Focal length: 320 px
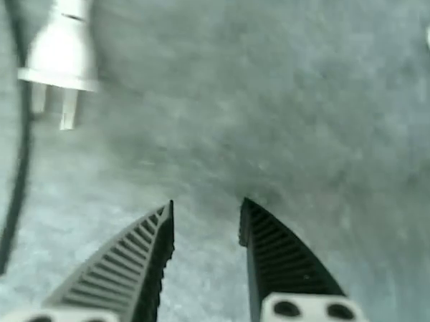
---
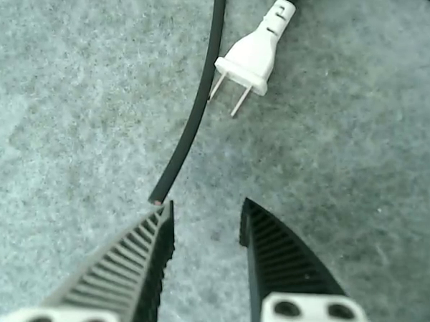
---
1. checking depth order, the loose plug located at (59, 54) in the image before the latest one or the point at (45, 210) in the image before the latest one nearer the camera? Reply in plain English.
I'd say the loose plug located at (59, 54) in the image before the latest one.
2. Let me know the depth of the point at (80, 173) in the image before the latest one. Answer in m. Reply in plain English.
Around 0.133m.
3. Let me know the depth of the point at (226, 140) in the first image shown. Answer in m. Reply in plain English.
Its depth is about 0.124m.
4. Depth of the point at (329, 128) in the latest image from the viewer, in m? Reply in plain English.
It's 0.139m away.
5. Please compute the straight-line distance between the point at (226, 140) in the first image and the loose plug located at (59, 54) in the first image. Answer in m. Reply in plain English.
My estimate is 0.066m.
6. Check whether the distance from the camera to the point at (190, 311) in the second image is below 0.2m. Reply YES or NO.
YES
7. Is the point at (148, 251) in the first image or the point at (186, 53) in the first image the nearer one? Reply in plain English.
Pretty sure it's the point at (148, 251) in the first image.
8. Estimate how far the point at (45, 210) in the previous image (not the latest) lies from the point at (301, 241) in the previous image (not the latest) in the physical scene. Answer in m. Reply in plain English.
Roughly 0.106m in a straight line.
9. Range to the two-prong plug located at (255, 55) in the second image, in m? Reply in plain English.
The camera is 0.134m from the two-prong plug located at (255, 55) in the second image.
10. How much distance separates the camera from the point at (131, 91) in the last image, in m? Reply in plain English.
Somewhere near 0.158m.
